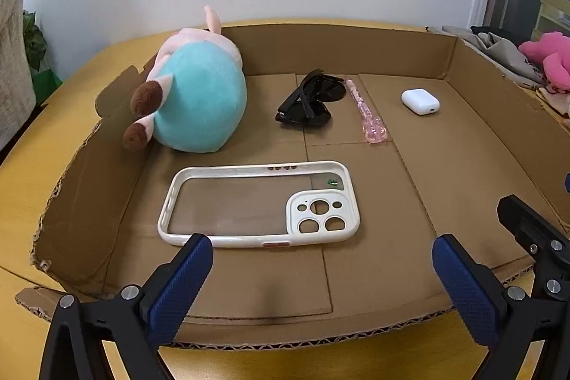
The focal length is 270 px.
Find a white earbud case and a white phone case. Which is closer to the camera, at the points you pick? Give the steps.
White earbud case: pixel (421, 100), depth ≈ 31.4 cm
White phone case: pixel (257, 201), depth ≈ 20.7 cm
Comparison: 20.7 < 31.4
Answer: white phone case
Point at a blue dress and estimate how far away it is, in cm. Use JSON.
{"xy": [193, 98], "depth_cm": 18.5}
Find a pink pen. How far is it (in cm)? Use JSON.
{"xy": [365, 111], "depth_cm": 29.9}
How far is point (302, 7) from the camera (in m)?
0.722
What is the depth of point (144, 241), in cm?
16.6
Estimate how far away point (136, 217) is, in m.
0.180
